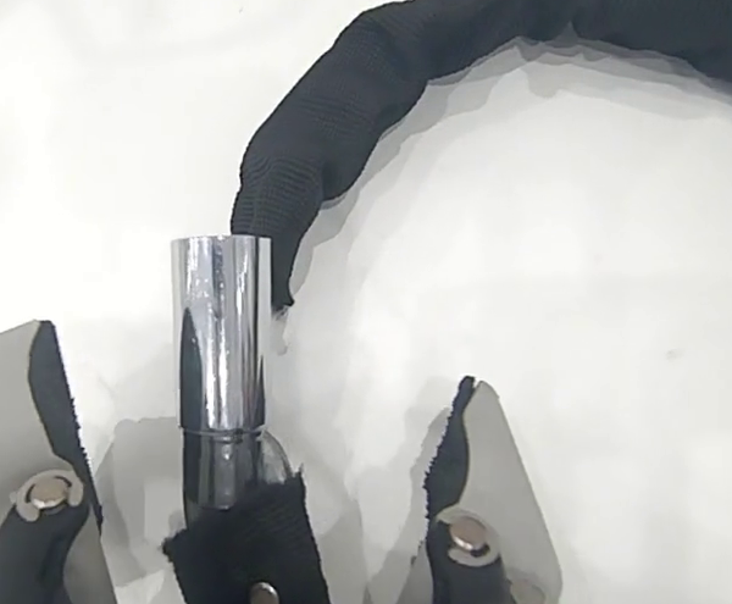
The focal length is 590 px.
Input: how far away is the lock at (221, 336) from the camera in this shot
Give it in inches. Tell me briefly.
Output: The lock at (221, 336) sits 4.1 inches from the camera.
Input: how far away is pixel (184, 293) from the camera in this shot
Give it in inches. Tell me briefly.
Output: Pixel (184, 293) sits 4.2 inches from the camera.
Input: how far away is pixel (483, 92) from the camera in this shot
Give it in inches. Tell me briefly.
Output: Pixel (483, 92) sits 6.6 inches from the camera.
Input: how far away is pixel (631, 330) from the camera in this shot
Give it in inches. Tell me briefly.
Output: Pixel (631, 330) sits 5.6 inches from the camera.
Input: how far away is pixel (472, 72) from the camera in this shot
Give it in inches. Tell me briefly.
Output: Pixel (472, 72) sits 6.6 inches from the camera.
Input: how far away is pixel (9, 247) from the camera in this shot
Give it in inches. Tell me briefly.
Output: Pixel (9, 247) sits 5.8 inches from the camera.
